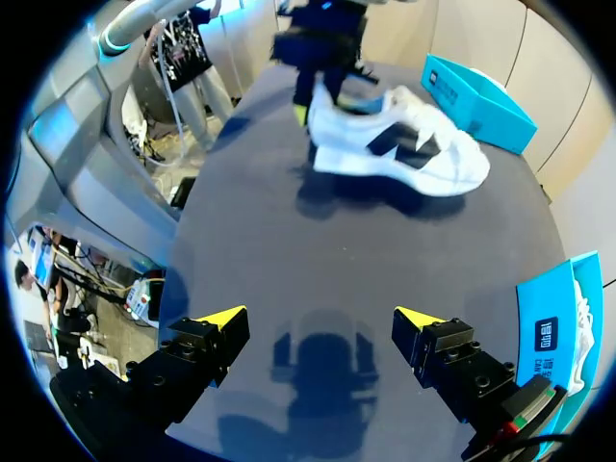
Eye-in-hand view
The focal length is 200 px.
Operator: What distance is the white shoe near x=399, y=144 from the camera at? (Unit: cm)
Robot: 22 centimetres
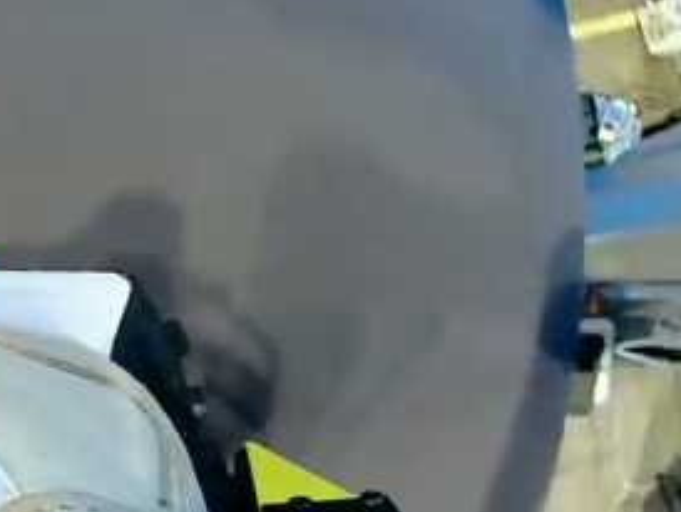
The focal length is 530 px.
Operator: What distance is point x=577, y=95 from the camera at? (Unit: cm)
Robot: 62 centimetres
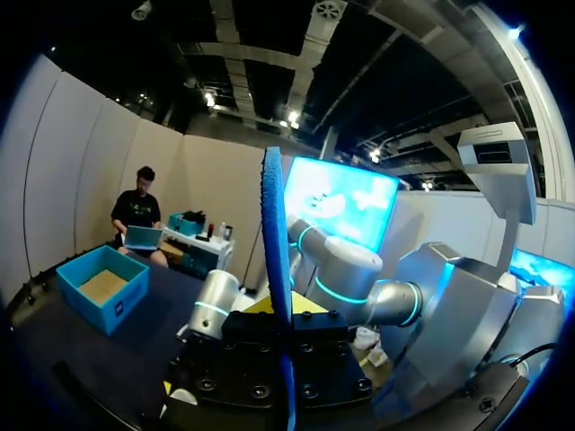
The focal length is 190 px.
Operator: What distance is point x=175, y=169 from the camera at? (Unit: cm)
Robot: 243 centimetres
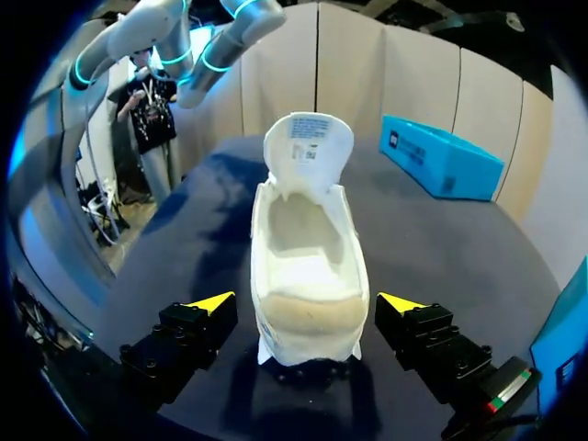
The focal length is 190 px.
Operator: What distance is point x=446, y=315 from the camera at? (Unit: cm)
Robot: 6 centimetres
